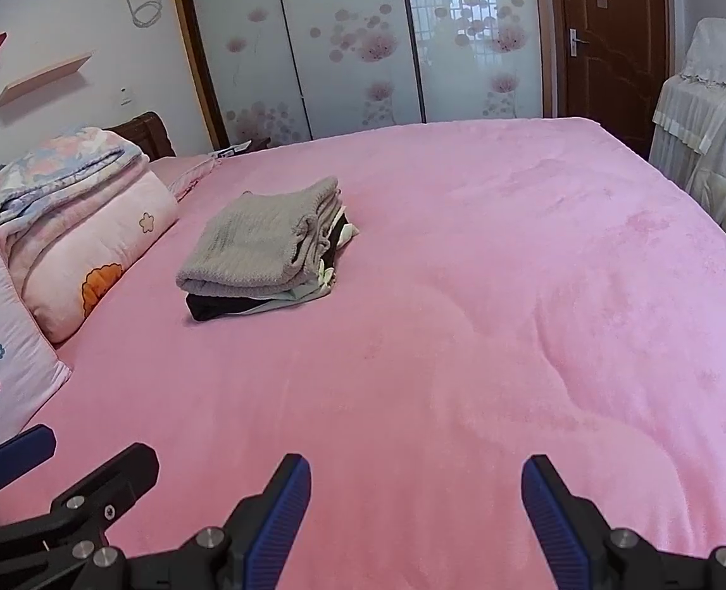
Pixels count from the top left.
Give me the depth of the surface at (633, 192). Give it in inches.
About 28.3 inches.

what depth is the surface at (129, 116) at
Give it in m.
About 1.662 meters.

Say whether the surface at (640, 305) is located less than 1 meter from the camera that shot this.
Yes.

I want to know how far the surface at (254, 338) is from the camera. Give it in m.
About 0.556 meters.

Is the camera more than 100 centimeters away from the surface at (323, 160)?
Yes.

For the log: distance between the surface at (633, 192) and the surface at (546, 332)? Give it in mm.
About 566 millimeters.

